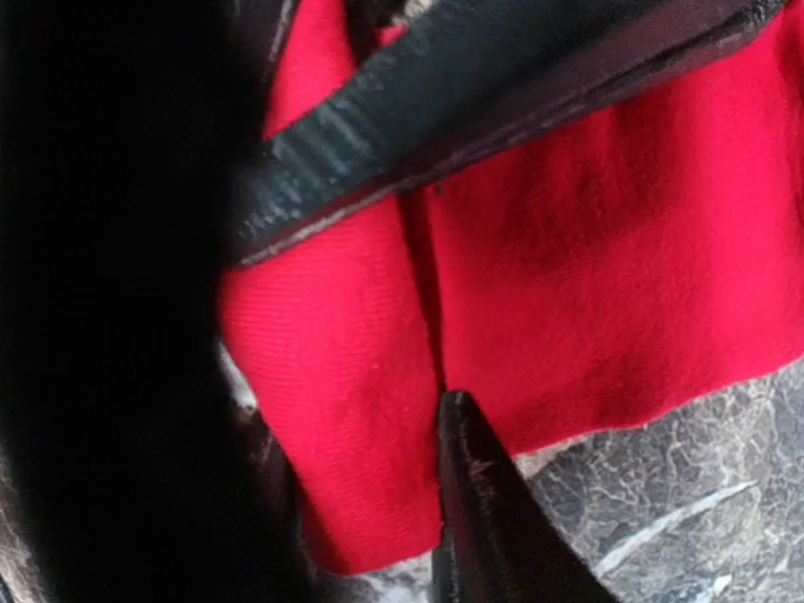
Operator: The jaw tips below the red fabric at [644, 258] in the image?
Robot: Yes
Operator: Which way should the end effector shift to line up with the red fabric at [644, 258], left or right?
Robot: Right
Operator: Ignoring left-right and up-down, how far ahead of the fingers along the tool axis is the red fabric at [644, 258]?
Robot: 0.023 m
